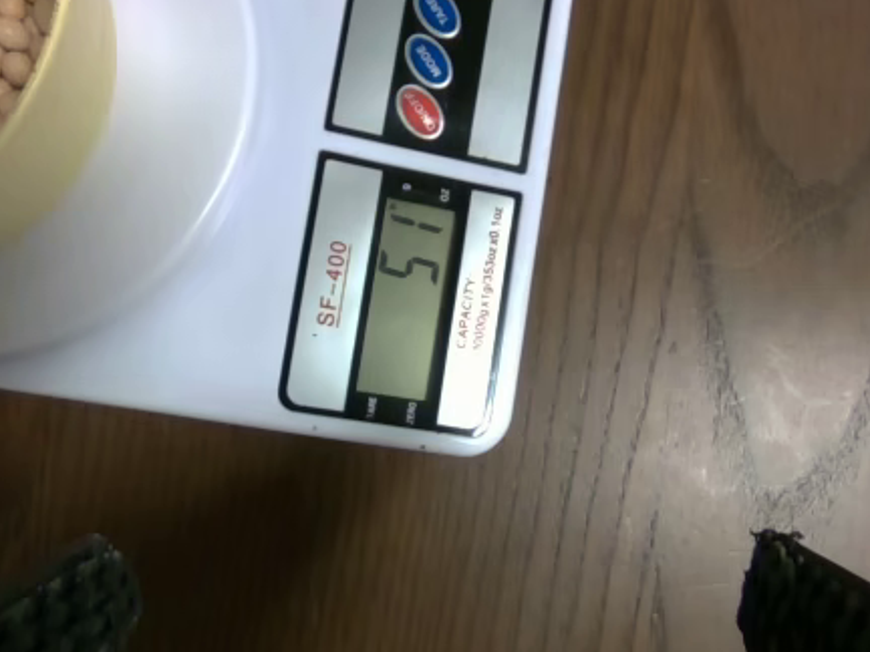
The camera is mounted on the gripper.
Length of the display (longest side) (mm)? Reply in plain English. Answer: From one end to the other, the display is roughly 51 mm.
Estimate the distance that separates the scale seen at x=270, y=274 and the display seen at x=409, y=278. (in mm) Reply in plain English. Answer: The estimated distance from the display seen at x=409, y=278 to the scale seen at x=270, y=274 is 36 mm.
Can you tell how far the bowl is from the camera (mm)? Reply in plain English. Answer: The bowl sits 118 mm from the camera.
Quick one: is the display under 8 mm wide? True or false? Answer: false
